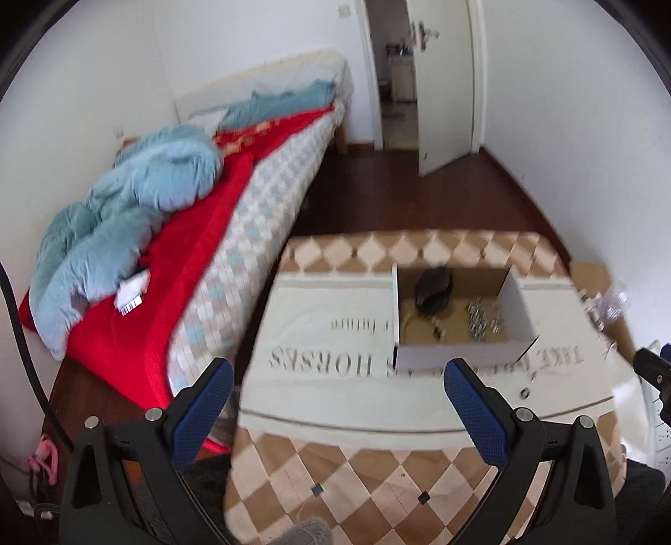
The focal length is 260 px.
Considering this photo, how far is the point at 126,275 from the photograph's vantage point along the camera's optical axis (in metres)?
0.45

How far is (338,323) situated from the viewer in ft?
1.24

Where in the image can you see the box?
(456, 353)

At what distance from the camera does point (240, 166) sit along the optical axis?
710mm

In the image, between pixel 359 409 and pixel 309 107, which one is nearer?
pixel 359 409

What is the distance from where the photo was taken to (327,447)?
26.0 cm

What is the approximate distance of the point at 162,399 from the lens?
32.7cm

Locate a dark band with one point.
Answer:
[431, 289]

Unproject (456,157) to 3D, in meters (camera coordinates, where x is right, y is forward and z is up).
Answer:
(0.954, 1.728, 1.013)

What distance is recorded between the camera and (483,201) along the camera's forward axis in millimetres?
1313

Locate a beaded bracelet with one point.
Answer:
(423, 322)

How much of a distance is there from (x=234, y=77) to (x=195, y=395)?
2373mm

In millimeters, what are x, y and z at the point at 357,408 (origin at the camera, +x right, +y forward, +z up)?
(25, 289, -153)

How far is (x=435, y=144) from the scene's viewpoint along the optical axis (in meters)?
1.48

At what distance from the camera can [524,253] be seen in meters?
0.41

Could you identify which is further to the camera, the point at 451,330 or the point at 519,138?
the point at 519,138

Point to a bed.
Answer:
(235, 235)

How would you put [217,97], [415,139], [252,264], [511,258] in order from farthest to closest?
[415,139], [217,97], [252,264], [511,258]

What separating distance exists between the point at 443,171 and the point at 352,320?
167.2 cm

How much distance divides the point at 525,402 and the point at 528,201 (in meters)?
1.48

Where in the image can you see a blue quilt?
(125, 210)

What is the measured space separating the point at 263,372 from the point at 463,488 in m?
0.30

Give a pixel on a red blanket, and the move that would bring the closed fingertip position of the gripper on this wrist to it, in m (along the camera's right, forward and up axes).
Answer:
(168, 268), offset (-0.340, 0.309, 0.067)
